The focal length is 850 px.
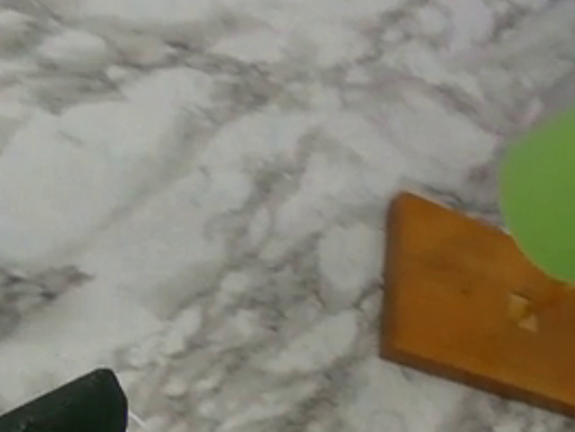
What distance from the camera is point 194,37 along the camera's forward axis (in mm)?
581

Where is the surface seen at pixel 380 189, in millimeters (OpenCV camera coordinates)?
(66, -18, 596)

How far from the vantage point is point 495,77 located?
2.377 ft

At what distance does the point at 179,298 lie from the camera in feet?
1.586

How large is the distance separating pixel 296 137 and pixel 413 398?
0.623 feet

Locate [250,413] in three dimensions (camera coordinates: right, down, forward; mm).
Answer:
(-20, 109, 469)

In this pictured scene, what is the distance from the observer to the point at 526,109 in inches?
28.51

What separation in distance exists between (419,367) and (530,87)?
32.4 centimetres

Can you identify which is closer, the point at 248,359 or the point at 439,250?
the point at 248,359

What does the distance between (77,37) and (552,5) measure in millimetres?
483

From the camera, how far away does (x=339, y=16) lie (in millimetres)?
661

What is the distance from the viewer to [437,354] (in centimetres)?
52.4

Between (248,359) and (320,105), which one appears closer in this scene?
(248,359)

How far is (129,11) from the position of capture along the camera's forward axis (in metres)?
0.566

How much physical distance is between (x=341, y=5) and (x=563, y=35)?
252mm

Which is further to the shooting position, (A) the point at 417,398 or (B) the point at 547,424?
(B) the point at 547,424

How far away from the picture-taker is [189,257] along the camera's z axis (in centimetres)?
49.9

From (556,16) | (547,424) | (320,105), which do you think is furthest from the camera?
(556,16)

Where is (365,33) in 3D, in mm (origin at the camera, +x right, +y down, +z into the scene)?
(62, -140, 668)

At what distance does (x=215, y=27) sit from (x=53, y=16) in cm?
10.8

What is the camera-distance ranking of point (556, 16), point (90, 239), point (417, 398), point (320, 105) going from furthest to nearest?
1. point (556, 16)
2. point (320, 105)
3. point (417, 398)
4. point (90, 239)

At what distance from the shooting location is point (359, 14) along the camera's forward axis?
67.4cm

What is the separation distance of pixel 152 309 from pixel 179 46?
18.7 centimetres
